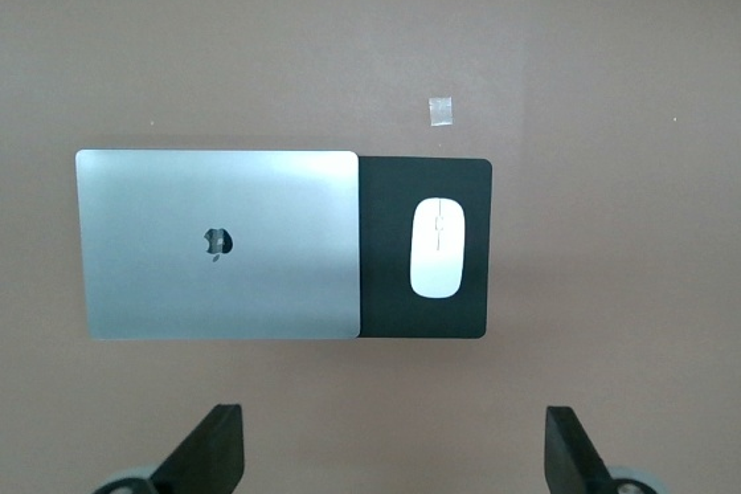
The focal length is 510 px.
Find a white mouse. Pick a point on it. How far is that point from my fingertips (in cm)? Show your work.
Where the fingertips would meet: pixel (395, 418), depth ≈ 16.4 cm
White mouse: pixel (437, 265), depth ≈ 58.5 cm
Forward = object depth - fingertip depth = 58.5 - 16.4 = 42.1 cm
Right of the fingertips ≈ 2.1 cm
Down from the fingertips ≈ -1.5 cm
Total distance = √(forward² + right² + down²) = √(42.1² + 2.1² + (-1.5)²) = 42.2 cm
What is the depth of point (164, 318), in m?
0.574
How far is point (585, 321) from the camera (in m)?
0.602
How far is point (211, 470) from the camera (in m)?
0.130
